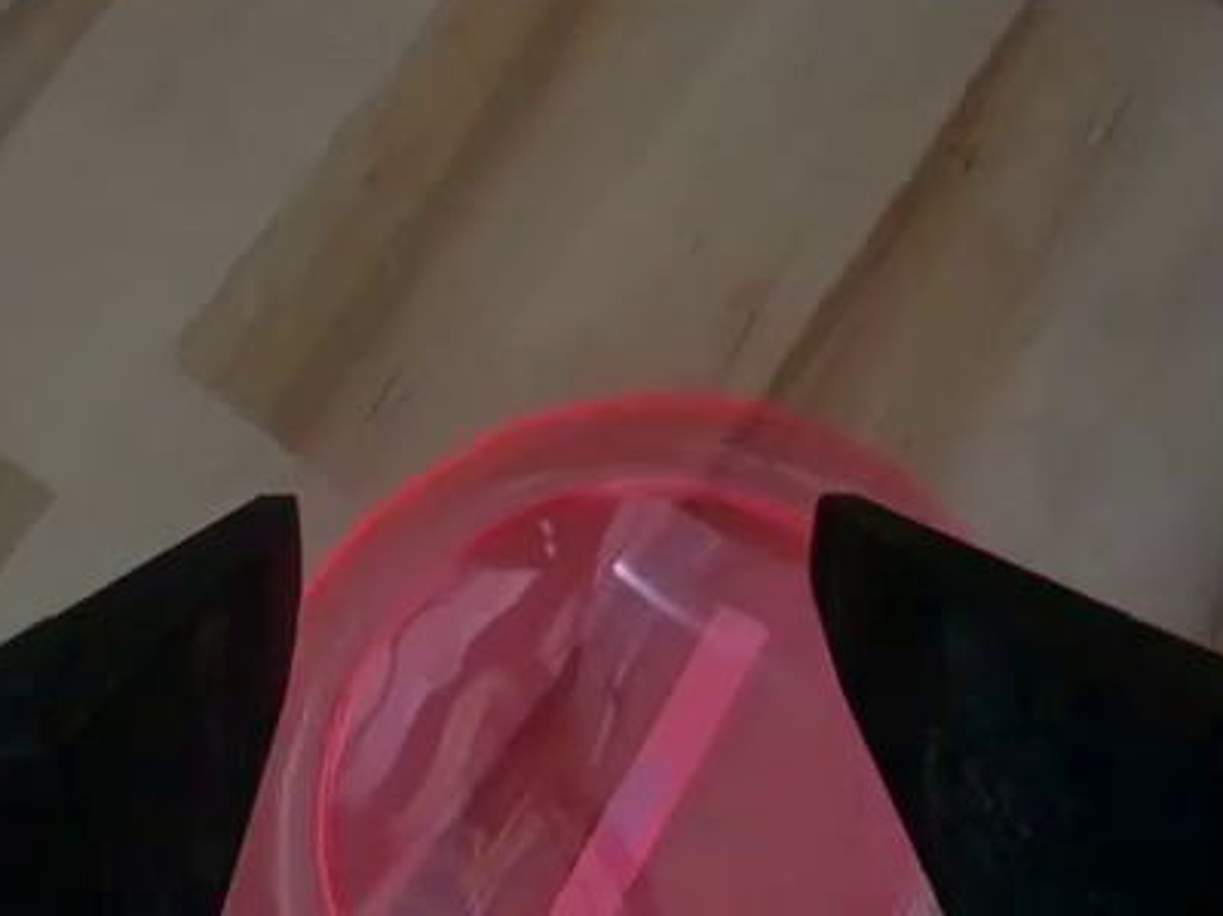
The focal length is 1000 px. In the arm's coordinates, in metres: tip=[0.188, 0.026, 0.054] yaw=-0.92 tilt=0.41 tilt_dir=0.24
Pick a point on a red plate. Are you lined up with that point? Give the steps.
Red plate: pixel (583, 684)
Going straight down, the gripper lands at: (476, 492)
Gap right in the picture ~ 0.021 m
Gap up in the picture ~ -0.036 m
Picture right, in the arm's axes = (cos(yaw), sin(yaw)) = (cos(-0.92), sin(-0.92)) = (0.606, -0.796)
Picture up, in the arm's axes = (-sin(yaw), cos(yaw)) = (0.796, 0.606)
Move = gap right * picture right + gap up * picture up = 0.021 * (0.606, -0.796) + (-0.036) * (0.796, 0.606) = (-0.016, -0.039) m
Target = tip + move = (0.188, 0.026) + (-0.016, -0.039) = (0.172, -0.013) m
Length of the move = sqrt((-0.016)**2 + (-0.039)**2) = 0.042 m
Lined up (within 0.02 m)? 0.042 >= 0.02, so no
